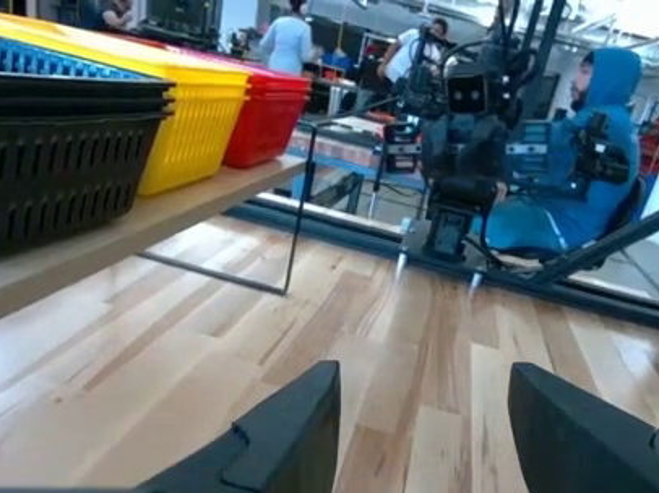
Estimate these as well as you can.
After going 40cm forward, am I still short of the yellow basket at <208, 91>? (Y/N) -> N
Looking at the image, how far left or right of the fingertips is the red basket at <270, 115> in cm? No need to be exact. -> The left/right displacement of the red basket at <270, 115> relative to the tool tip is 10cm to the left.
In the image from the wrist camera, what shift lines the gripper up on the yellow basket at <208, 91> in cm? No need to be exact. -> Lining the jaws up with the yellow basket at <208, 91> requires a translation of 11cm to the left and 6cm up.
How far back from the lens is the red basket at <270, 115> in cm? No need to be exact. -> The camera is separated from the red basket at <270, 115> by 41cm.
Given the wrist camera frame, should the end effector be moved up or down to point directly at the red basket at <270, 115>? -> In the wrist camera image, pointing straight at the red basket at <270, 115> requires the gripper to move up.
